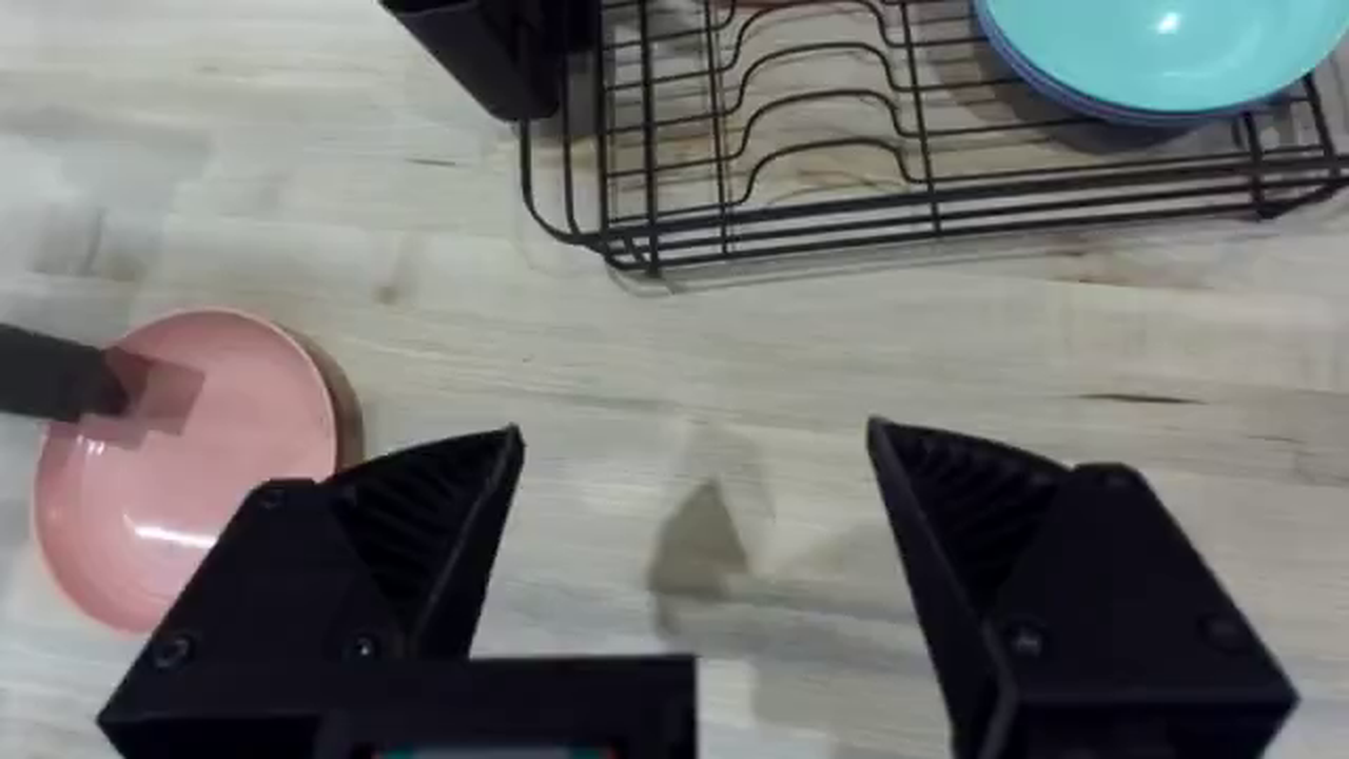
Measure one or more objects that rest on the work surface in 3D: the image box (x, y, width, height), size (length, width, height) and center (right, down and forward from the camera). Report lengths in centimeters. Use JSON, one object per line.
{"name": "pink plate", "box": [34, 310, 305, 322], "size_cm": [17.3, 13.6, 1.8], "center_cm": [-28.0, 4.0, 43.6]}

